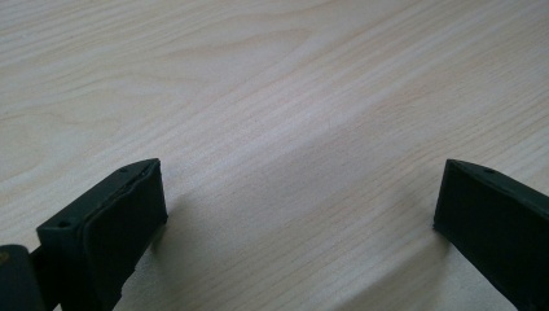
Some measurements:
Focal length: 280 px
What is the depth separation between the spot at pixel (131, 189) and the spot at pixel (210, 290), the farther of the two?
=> 21 millimeters
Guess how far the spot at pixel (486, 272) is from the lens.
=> 71 millimeters
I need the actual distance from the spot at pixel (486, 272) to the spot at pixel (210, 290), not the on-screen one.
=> 78 millimeters
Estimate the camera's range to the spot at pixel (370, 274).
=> 92 millimeters
